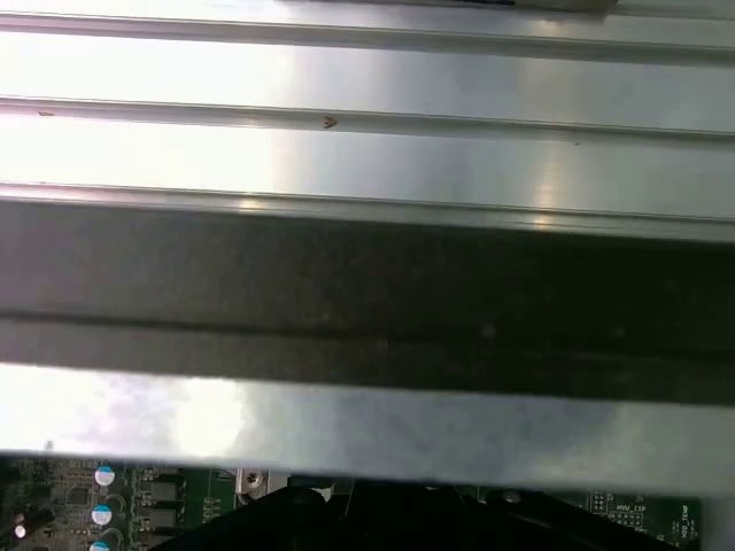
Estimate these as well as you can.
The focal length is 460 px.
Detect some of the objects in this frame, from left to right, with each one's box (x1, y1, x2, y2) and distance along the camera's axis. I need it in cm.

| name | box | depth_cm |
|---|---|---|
| silver metal panel | [0, 32, 735, 132] | 21.0 |
| silver metal panel | [0, 116, 735, 219] | 20.9 |
| green circuit board | [0, 458, 235, 551] | 18.0 |
| green circuit board | [461, 487, 702, 551] | 17.9 |

